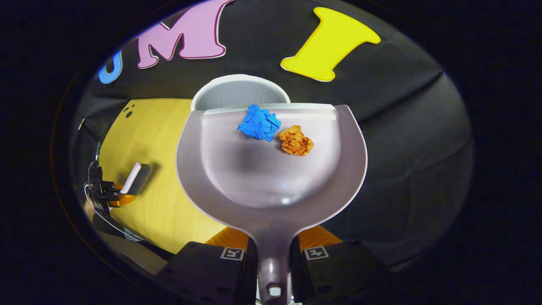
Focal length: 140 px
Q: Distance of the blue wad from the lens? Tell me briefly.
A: About 16.3 centimeters.
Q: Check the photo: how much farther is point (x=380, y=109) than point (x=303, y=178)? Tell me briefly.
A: That's about 17.4 centimeters.
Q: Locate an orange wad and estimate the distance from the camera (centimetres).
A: (x=296, y=140), 16.0 centimeters
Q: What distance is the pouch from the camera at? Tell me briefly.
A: No pouch in view, so I can't say.
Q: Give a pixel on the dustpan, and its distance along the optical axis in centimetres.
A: (x=271, y=169), 16.3 centimeters
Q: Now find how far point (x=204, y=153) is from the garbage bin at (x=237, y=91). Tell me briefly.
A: About 27.0 centimeters apart.
